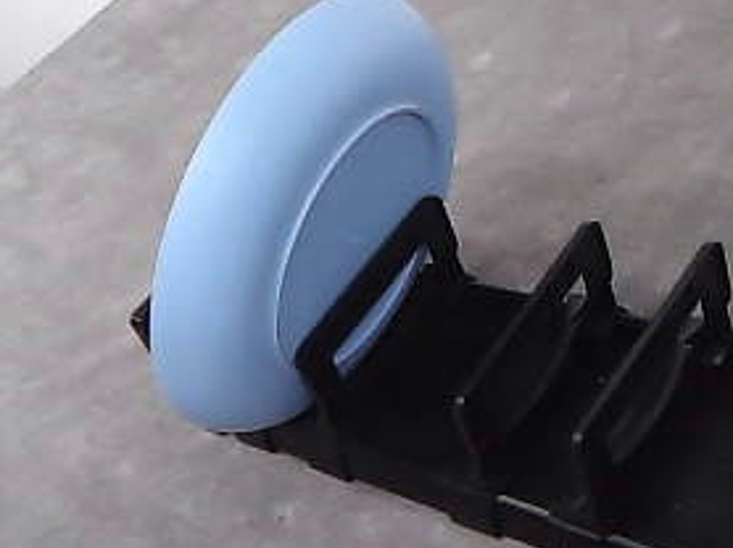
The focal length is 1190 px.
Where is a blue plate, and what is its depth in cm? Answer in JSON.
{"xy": [328, 135], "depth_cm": 44.4}
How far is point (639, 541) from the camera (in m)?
0.440
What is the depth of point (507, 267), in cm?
60.2
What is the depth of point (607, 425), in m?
0.426
